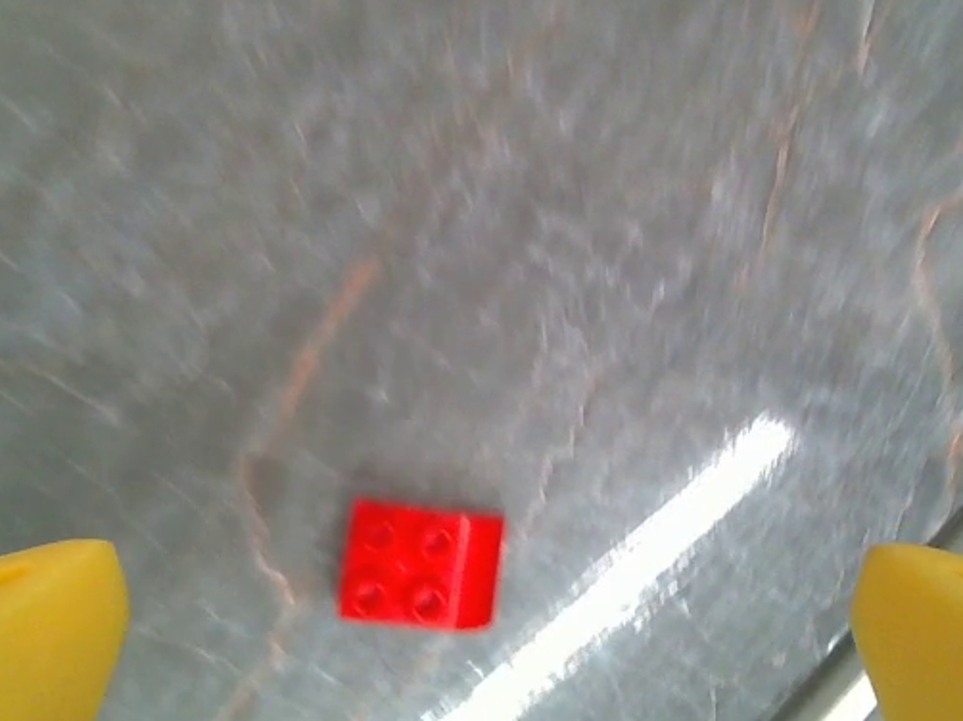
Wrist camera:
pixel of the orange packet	Not found.
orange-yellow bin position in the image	Not in frame.
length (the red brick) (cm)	4.7
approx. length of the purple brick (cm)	No purple brick visible.
